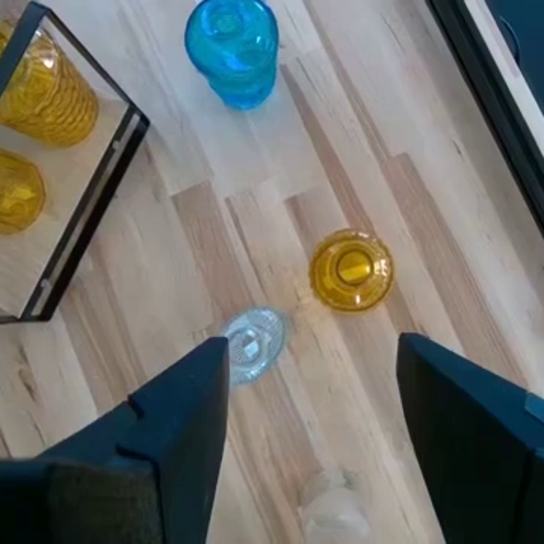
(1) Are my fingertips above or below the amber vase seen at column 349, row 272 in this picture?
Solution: below
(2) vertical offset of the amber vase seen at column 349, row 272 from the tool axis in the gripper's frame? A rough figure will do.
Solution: down by 6 cm
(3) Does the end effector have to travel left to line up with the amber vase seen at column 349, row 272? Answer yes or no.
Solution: no
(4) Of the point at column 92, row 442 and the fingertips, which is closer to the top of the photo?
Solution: the fingertips
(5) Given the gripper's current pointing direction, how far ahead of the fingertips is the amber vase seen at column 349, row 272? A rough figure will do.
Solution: 21 cm
